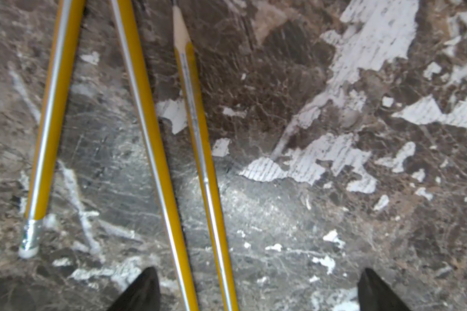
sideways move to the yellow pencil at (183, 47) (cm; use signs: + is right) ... -2.9
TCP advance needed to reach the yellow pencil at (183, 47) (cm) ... 4.6
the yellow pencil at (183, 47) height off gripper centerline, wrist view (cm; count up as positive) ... 6.6
